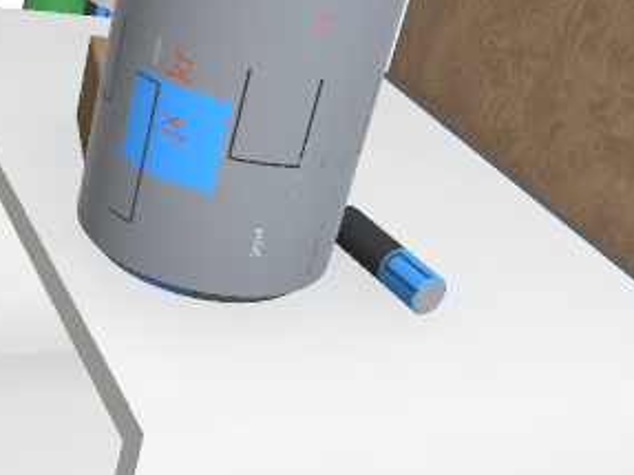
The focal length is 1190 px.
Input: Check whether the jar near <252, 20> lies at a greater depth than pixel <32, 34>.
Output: no
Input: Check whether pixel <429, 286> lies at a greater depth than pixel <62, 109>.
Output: no
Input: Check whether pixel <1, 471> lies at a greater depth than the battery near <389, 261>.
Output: yes
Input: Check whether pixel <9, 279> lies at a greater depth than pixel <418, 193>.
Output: yes
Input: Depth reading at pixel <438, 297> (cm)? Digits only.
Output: 39.1
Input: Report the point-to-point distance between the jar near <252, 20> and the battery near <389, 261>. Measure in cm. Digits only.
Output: 10.8
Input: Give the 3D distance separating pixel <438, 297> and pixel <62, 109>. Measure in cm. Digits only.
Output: 17.4
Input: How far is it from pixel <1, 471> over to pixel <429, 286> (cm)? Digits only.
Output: 27.0
